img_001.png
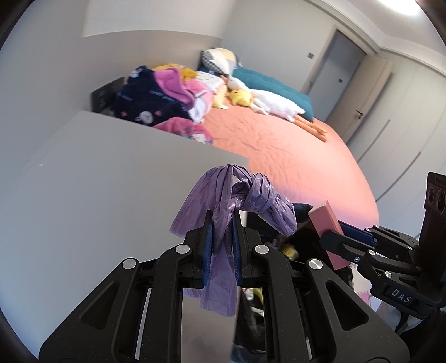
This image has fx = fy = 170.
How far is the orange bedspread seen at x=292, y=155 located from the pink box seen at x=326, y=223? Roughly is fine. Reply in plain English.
It comes to 104 centimeters.
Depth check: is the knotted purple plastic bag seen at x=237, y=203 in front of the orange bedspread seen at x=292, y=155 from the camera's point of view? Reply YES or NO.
YES.
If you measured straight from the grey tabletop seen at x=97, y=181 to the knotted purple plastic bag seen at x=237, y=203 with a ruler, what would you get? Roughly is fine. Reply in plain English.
Somewhere around 26 centimeters.
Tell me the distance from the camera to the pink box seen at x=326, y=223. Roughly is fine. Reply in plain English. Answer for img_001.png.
Somewhere near 13 centimeters.
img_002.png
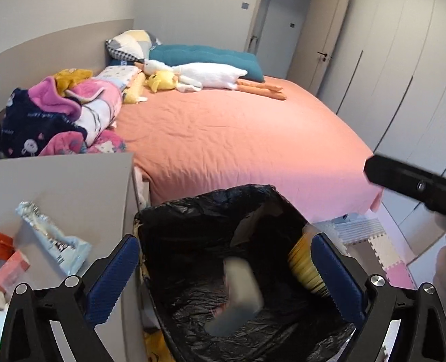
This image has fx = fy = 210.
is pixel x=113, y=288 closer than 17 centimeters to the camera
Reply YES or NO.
YES.
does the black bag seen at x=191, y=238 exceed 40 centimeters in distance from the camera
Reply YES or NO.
YES.
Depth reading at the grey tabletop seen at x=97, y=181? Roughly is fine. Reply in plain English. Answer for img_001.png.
24 centimeters, roughly.
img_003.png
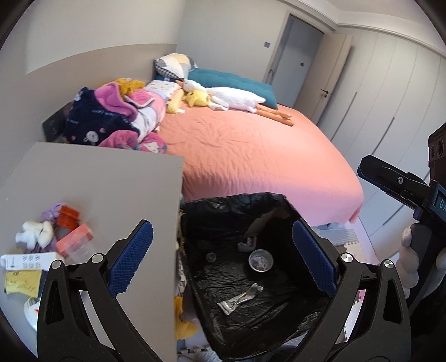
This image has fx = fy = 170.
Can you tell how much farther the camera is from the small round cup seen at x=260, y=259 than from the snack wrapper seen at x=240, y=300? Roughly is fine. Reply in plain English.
Roughly 10 centimeters farther from the camera.
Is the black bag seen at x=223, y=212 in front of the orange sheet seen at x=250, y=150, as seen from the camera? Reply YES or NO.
YES.
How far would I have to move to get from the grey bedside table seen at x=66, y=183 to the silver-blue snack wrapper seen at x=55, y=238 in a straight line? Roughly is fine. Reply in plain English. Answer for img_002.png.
~11 centimeters
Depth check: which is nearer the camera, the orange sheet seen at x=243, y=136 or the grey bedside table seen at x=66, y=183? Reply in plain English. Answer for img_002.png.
The grey bedside table, I think.
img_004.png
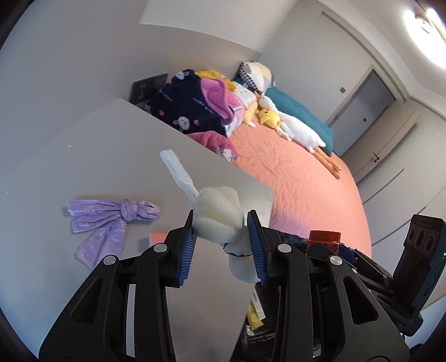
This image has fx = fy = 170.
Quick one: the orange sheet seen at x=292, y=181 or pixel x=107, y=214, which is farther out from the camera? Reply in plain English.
The orange sheet seen at x=292, y=181 is more distant.
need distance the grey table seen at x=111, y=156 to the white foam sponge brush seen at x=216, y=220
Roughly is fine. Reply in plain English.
It comes to 28 centimeters.
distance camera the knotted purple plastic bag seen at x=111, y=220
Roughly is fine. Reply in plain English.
About 20 centimeters.
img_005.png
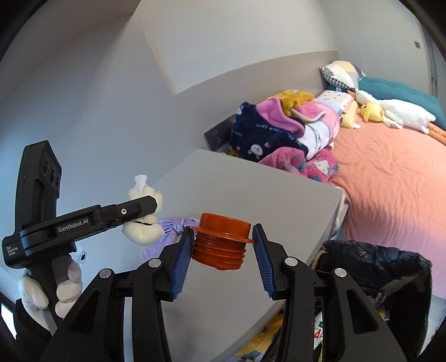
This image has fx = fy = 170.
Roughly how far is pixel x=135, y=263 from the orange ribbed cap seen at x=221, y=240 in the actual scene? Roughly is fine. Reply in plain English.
Roughly 33 centimeters.
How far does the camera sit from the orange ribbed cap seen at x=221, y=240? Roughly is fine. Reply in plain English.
Depth: 10 centimeters.
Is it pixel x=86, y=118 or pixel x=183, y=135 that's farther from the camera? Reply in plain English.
Pixel x=183, y=135 is farther.
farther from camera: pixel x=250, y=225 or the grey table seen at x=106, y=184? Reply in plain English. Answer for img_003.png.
Pixel x=250, y=225 is further away.
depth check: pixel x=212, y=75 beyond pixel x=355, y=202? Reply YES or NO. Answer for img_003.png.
YES.
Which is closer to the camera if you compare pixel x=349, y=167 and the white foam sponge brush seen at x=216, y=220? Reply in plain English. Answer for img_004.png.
The white foam sponge brush seen at x=216, y=220 is closest.
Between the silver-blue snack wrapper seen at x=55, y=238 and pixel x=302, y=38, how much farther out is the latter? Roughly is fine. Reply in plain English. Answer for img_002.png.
The gap is 229 centimeters.
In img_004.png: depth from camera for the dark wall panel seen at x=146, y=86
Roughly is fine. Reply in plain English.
Approximately 46 centimeters.
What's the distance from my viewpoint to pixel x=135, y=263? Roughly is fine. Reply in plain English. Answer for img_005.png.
32 centimeters from the camera.
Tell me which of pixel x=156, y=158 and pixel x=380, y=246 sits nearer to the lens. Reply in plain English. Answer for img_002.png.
Pixel x=156, y=158.
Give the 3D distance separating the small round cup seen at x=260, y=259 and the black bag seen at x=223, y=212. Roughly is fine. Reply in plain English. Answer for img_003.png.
Approximately 23 centimeters.
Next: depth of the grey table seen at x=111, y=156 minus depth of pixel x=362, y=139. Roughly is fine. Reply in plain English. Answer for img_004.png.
Just about -216 centimeters.
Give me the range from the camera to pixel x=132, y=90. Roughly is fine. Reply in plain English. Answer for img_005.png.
Depth: 40 centimeters.
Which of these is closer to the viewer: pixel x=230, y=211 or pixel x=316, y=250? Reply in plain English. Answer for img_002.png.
I'd say pixel x=316, y=250.
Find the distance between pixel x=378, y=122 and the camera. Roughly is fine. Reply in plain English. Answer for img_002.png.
Close to 159 centimeters.
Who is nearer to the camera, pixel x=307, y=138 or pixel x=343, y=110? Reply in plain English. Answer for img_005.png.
It looks like pixel x=307, y=138 is nearer.
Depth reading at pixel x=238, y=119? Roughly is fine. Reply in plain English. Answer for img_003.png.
It's about 132 centimeters away.
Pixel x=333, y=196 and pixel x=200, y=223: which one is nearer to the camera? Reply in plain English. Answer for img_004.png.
Pixel x=200, y=223 is in front.
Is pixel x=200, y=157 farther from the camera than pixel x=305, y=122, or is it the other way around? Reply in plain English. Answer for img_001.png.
I think pixel x=305, y=122.
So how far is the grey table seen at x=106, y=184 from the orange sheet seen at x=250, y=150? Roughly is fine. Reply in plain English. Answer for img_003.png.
The distance is about 87 centimeters.
